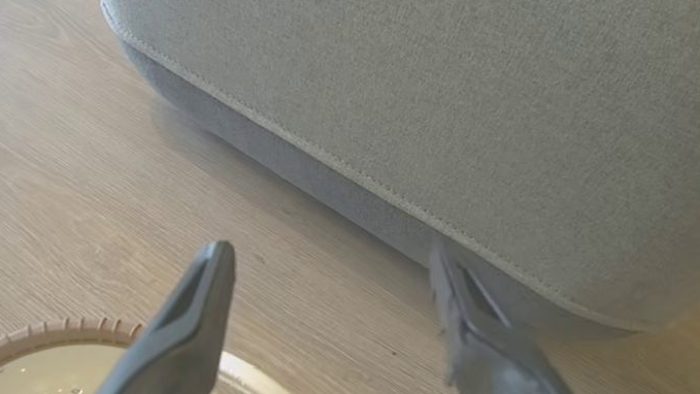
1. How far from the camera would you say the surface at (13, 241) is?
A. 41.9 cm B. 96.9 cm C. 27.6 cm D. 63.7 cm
A. 41.9 cm
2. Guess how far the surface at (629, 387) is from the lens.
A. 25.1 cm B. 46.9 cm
B. 46.9 cm
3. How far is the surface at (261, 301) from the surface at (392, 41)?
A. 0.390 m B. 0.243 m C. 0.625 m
B. 0.243 m
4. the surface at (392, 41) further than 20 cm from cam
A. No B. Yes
B. Yes
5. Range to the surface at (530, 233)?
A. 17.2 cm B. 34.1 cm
B. 34.1 cm
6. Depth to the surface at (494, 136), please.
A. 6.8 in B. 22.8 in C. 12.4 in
C. 12.4 in
